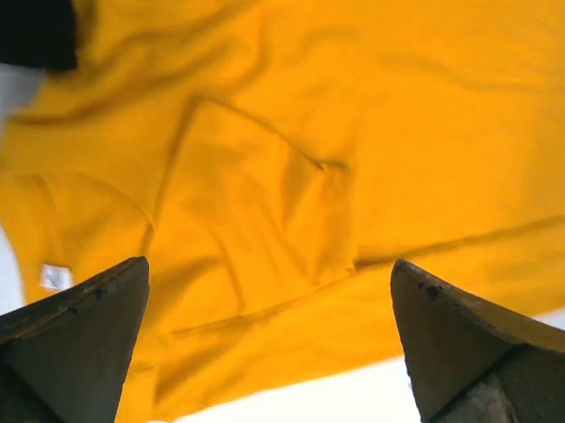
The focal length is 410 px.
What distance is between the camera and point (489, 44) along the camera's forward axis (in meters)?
0.315

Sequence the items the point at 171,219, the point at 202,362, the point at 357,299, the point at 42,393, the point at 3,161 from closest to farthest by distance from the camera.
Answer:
the point at 42,393 → the point at 3,161 → the point at 171,219 → the point at 202,362 → the point at 357,299

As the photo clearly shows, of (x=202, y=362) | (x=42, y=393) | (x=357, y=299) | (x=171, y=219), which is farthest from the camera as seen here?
(x=357, y=299)

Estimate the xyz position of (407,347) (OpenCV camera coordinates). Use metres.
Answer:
(0.040, 0.043, 0.129)

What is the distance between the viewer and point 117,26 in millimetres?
221

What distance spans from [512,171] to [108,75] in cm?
33.0

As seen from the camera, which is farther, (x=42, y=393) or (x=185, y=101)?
(x=185, y=101)

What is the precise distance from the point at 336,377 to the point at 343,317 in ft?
0.193

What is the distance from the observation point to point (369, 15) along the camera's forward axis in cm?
27.3

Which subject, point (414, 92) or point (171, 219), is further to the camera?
point (414, 92)

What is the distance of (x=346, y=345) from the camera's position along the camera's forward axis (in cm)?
34.1

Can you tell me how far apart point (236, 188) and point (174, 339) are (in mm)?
115

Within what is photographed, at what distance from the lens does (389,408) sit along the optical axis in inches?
15.01

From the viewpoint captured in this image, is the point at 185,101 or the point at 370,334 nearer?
the point at 185,101

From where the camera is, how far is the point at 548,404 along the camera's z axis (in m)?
0.064

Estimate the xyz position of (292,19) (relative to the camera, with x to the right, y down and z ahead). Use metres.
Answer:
(0.006, -0.121, 0.255)

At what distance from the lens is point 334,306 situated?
325mm

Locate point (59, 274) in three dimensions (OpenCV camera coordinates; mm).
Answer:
(-136, 39, 242)

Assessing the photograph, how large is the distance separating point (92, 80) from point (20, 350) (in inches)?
7.43

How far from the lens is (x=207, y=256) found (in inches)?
10.81

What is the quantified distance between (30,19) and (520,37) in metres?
0.340

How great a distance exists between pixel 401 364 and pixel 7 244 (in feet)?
1.076

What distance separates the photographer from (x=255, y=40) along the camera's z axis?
25.0cm
